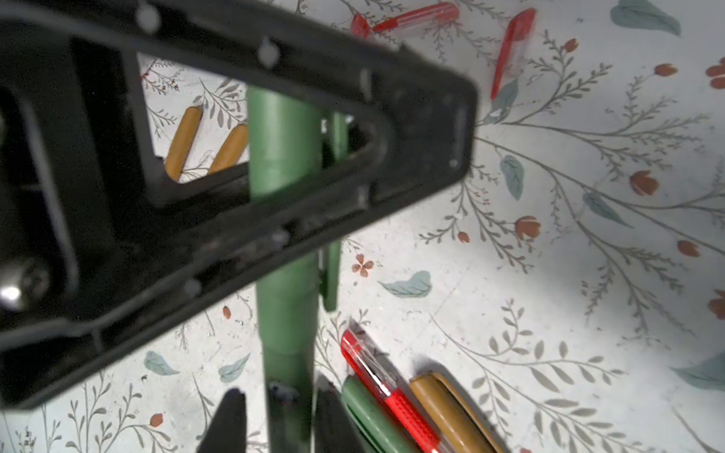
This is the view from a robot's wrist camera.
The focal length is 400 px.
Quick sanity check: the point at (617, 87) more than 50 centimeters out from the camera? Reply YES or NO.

NO

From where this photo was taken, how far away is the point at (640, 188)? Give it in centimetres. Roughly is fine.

22

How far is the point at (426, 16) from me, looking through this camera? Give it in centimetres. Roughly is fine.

25

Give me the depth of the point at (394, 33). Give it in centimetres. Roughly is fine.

26

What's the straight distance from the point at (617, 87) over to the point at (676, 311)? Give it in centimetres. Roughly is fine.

10

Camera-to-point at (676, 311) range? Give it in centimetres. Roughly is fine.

21

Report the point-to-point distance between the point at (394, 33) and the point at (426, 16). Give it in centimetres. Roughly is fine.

2

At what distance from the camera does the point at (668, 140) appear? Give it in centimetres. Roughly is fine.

22

